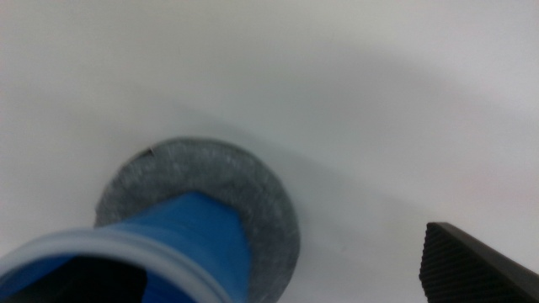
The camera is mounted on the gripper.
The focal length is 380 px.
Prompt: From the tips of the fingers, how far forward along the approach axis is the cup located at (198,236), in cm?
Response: 1.4 centimetres forward.

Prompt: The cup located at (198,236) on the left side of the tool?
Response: yes

